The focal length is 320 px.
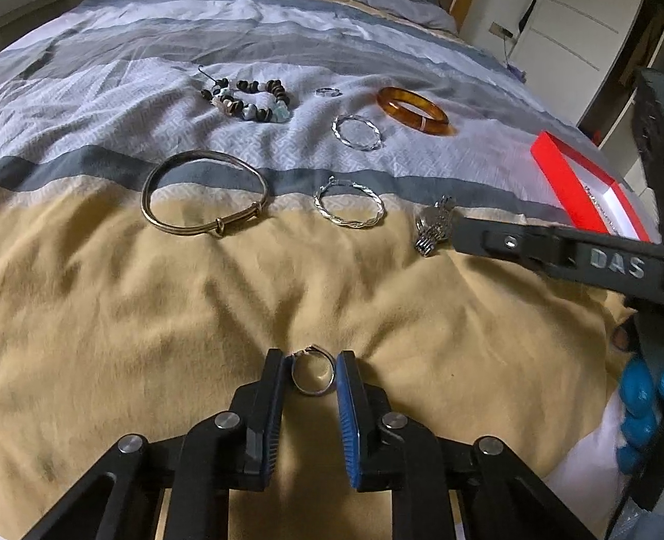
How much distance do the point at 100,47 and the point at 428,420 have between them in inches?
19.65

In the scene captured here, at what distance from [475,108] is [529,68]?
1.886 metres

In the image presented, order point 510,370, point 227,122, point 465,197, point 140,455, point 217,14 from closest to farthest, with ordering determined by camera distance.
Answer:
point 140,455 → point 510,370 → point 227,122 → point 465,197 → point 217,14

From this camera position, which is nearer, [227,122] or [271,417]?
[271,417]

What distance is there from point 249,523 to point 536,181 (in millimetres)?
384

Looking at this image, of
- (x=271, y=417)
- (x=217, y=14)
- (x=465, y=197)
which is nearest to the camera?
(x=271, y=417)

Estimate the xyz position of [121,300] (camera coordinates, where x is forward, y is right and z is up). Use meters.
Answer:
(0.106, -0.083, -0.012)

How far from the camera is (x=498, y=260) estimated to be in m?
0.177

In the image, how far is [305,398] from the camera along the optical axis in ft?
0.345

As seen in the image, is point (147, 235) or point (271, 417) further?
point (147, 235)

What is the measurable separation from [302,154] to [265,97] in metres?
0.076

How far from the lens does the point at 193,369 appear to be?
0.098m

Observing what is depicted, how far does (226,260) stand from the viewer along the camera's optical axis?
12.9cm

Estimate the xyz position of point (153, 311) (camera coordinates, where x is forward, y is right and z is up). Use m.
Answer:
(0.107, -0.068, -0.016)

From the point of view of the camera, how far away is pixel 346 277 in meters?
0.138

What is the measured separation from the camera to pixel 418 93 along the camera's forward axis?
328 mm

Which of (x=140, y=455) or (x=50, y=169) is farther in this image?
(x=50, y=169)

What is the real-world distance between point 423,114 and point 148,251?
0.288 m

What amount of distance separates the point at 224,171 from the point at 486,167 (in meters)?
0.224

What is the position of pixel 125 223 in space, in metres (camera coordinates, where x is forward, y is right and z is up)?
(0.127, -0.098, 0.023)

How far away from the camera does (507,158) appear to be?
0.301 meters

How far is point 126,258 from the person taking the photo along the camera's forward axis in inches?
4.63

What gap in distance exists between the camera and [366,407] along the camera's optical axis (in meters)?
0.085
